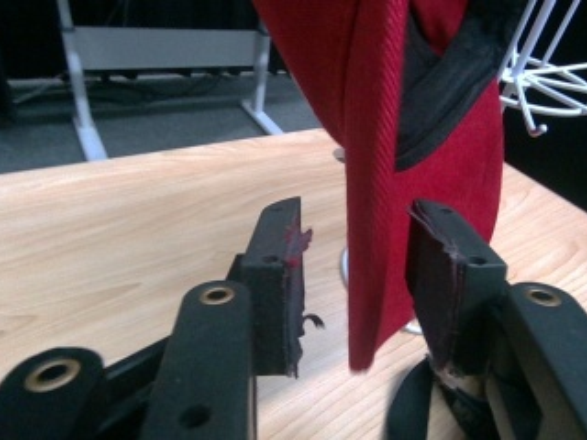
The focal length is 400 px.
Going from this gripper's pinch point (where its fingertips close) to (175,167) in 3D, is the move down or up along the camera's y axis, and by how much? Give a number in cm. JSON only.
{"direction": "up", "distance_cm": 6.8}

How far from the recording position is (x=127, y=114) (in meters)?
1.774

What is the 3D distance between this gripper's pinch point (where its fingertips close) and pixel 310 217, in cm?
32.1

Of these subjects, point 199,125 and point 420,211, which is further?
point 199,125

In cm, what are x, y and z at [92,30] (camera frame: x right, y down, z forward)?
(-69.6, -66.1, 142.5)

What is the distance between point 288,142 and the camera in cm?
55.9

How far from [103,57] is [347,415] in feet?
5.254

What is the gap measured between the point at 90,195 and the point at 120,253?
9.3 cm

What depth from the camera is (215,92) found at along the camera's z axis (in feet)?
6.846

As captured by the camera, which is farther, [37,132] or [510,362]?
[37,132]

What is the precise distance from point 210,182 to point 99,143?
1.248 m

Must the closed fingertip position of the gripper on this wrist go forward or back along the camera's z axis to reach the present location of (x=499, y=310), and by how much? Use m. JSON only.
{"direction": "back", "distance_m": 0.040}

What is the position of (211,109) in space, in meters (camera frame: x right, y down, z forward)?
(-0.389, -0.534, 1.945)

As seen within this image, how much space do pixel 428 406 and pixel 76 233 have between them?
32.5 centimetres

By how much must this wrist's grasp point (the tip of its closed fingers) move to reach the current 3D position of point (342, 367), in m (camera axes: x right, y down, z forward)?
(0.020, 0.103, 0.184)

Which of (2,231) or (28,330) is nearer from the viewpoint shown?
(28,330)

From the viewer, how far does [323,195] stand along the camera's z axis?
470 millimetres

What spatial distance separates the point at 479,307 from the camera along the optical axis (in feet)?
0.244

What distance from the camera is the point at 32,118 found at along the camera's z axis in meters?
1.634

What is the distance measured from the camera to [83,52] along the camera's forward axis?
1453 millimetres

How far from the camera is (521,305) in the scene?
65 mm

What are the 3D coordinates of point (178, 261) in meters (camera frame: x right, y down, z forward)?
(-0.100, 0.036, 0.356)

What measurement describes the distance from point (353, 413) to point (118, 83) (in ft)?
6.766

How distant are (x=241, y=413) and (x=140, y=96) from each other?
82.71 inches

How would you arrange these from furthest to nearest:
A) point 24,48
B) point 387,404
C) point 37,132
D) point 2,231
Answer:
point 24,48 → point 37,132 → point 2,231 → point 387,404

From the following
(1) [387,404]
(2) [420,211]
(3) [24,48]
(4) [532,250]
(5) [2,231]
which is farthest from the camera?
(3) [24,48]

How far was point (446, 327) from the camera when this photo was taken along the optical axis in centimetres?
7.8
